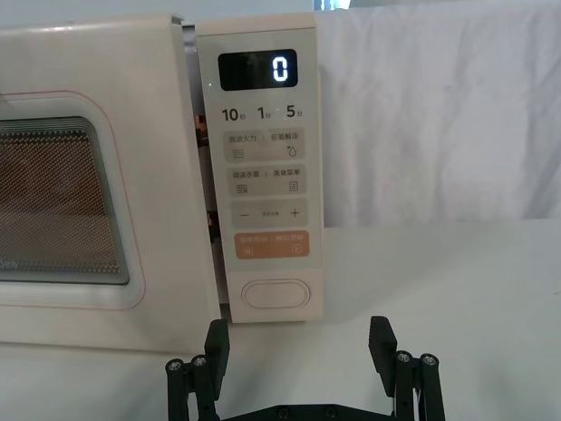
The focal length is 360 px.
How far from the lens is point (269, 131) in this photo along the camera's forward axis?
25.3 cm

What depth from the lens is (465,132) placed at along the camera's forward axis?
1.831ft

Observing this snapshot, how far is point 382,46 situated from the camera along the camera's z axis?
0.520 metres

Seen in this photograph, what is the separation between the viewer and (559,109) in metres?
0.537

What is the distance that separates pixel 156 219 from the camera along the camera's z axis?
244 millimetres

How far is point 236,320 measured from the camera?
312 millimetres

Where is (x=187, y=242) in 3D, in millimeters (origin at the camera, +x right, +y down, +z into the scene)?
(-65, 22, 249)

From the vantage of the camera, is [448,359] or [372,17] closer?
[448,359]

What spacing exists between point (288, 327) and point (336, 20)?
0.431 m

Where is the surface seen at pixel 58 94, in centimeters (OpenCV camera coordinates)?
(-13.6, -7.1, 21.8)

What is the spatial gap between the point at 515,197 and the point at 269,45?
1.772 ft

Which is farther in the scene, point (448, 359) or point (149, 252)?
point (448, 359)

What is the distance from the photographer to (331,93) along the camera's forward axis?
548mm

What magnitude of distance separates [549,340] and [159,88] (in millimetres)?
353

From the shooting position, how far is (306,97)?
0.245 meters

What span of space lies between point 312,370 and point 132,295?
15.0 cm

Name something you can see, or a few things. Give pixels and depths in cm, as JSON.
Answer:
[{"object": "microwave door", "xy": [148, 126], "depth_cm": 21.9}, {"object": "control panel", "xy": [264, 172], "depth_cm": 26.4}, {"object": "orange key", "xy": [273, 247], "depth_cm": 28.5}, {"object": "button", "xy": [277, 292], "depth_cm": 30.0}]

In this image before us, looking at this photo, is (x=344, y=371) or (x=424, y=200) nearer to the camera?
(x=344, y=371)
